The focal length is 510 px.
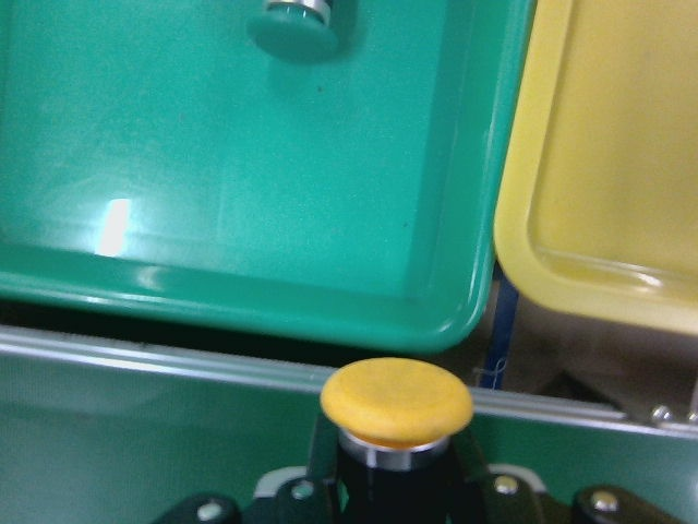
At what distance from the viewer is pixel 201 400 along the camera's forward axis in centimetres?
17.6

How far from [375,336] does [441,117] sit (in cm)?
10.7

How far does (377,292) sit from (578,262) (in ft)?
0.317

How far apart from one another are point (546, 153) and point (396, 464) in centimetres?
17.4

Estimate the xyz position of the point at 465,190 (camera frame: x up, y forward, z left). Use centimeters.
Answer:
(3.2, 22.9, -5.1)

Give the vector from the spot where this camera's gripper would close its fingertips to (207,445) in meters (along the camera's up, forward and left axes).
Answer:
(-0.007, 0.018, 0.062)

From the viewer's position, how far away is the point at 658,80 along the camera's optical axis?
240mm

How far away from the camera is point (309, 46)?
221 mm

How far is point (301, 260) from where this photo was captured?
24.2cm

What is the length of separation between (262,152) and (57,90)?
0.320 ft

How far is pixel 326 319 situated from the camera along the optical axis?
0.729 ft

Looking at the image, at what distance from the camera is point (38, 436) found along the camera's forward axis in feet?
0.578

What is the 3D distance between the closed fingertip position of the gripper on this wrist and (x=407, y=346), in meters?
0.067

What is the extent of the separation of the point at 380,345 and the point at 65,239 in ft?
0.508

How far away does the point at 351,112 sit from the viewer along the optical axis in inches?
9.34

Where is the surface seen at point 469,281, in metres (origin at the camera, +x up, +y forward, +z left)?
(-0.008, 0.223, -0.052)

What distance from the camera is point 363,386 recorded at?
0.140 meters

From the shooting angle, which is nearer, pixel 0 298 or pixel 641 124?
pixel 0 298

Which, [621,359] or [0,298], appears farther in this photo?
[621,359]

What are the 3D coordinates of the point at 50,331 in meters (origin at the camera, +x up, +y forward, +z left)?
(-0.033, 0.242, 0.144)

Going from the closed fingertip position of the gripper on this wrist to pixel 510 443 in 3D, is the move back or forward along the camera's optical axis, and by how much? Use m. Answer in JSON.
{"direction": "forward", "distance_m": 0.021}

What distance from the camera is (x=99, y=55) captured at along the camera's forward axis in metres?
0.231

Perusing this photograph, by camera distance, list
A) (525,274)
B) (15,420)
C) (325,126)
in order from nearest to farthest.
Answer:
(15,420) → (525,274) → (325,126)

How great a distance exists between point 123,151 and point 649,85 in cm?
25.0

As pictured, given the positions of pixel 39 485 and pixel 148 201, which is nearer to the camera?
pixel 39 485

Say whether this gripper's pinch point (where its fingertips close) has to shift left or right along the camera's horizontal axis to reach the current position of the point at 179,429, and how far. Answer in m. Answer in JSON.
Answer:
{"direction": "left", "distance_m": 0.072}

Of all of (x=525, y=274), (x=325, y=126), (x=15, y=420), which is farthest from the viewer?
(x=325, y=126)
